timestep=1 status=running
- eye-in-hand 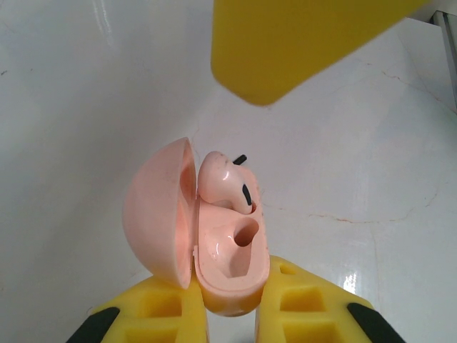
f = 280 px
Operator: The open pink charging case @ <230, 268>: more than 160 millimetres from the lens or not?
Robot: No
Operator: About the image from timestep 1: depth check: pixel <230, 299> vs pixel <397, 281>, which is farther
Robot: Pixel <397, 281>
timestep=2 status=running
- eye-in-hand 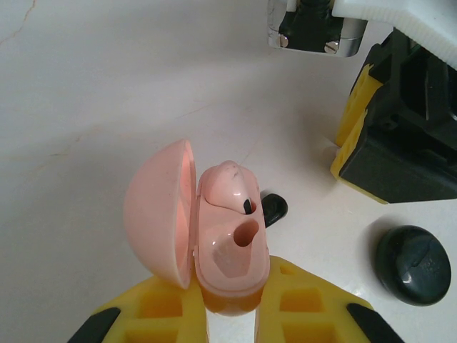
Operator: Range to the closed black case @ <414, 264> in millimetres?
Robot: 170 millimetres
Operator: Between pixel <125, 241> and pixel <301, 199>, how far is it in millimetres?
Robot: 111 millimetres
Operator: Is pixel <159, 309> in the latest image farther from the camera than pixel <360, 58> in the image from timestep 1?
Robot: No
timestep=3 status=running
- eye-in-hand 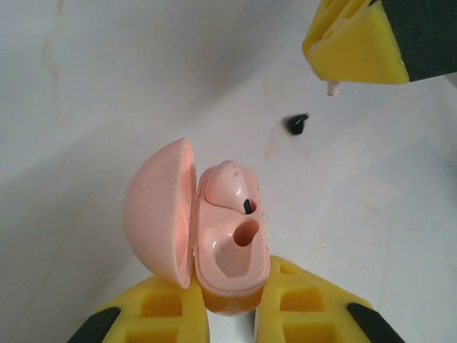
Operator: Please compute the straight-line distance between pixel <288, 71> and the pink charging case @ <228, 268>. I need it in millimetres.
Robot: 250 millimetres
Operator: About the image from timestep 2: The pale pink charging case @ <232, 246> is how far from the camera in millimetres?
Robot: 78 millimetres
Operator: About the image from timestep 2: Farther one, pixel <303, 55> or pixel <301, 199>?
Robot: Pixel <303, 55>
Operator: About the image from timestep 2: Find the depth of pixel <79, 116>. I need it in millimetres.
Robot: 161 millimetres
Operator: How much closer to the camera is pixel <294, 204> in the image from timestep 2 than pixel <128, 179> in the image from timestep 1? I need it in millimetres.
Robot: 49 millimetres
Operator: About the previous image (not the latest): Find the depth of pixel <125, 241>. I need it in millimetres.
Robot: 149 millimetres
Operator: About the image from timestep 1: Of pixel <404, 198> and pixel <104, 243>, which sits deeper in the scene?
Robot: Pixel <404, 198>
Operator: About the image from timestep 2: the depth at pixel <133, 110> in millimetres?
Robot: 171 millimetres
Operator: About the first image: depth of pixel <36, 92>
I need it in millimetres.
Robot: 275 millimetres
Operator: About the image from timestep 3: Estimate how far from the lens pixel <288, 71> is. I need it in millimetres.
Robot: 283 millimetres
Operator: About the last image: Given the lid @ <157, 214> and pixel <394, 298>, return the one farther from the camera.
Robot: Pixel <394, 298>
